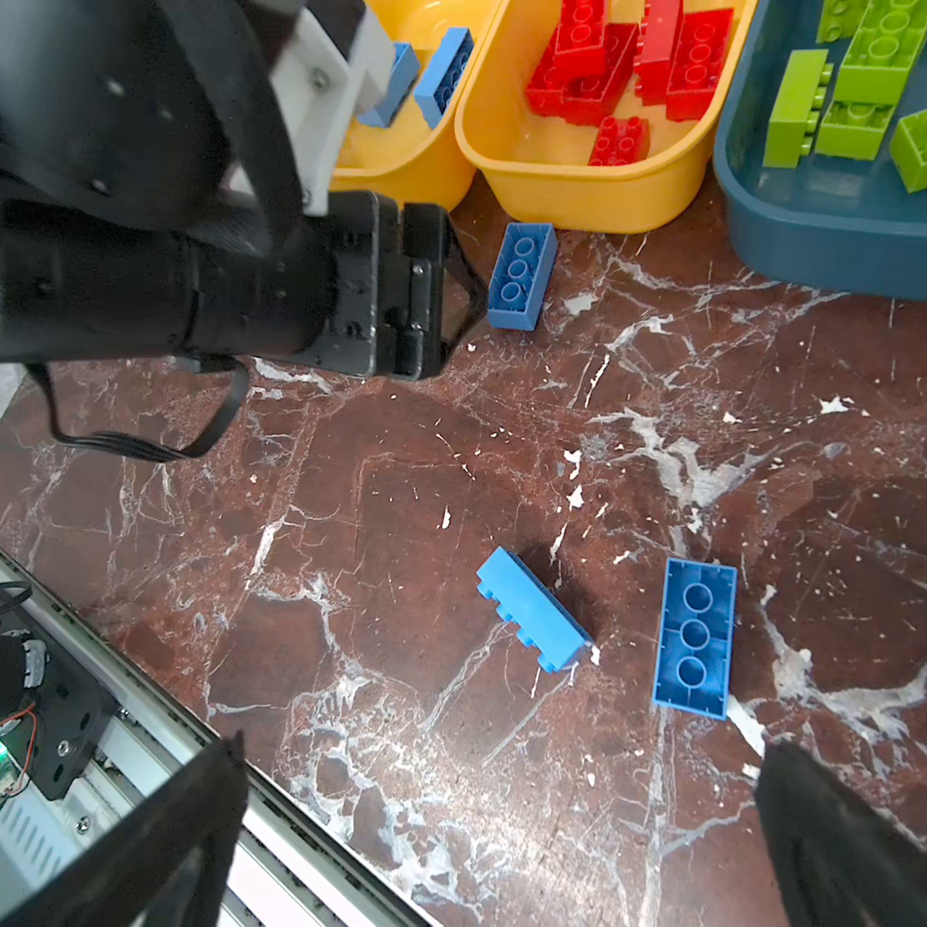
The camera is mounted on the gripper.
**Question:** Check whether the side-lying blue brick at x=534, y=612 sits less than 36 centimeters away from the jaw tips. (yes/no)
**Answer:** yes

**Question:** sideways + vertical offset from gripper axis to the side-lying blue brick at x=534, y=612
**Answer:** right: 2.3 centimeters, then down: 9.2 centimeters

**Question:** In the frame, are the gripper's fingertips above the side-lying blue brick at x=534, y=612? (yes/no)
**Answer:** no

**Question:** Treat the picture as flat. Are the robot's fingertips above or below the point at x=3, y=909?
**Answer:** above

